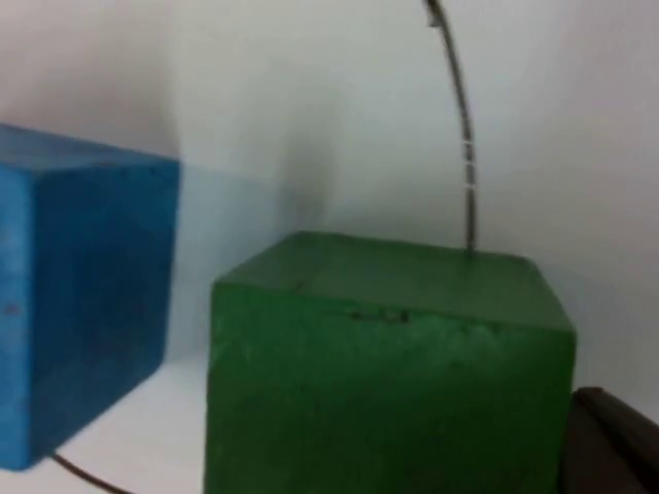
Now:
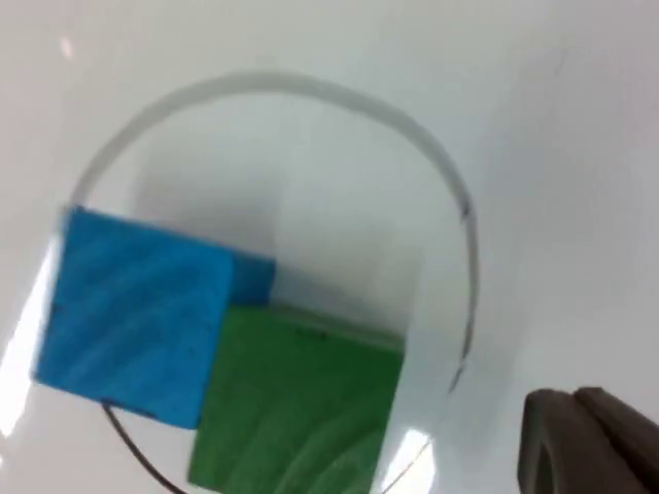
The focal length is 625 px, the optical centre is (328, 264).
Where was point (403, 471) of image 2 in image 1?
hidden
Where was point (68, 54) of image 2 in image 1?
out of view
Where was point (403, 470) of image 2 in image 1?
hidden
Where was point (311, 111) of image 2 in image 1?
out of view
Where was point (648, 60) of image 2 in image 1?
out of view
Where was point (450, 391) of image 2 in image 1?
hidden
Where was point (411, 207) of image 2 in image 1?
[335, 51]
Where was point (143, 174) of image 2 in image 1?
out of view
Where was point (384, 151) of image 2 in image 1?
out of view
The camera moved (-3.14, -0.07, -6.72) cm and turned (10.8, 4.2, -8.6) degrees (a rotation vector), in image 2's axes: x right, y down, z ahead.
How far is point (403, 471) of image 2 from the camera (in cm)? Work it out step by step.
Same point in image 1: hidden, so can't triangulate
Depth by eye ~ 21.3 cm
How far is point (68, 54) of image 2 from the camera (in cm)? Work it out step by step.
Same point in image 1: out of view, so can't triangulate
Depth by eye ~ 22.6 cm
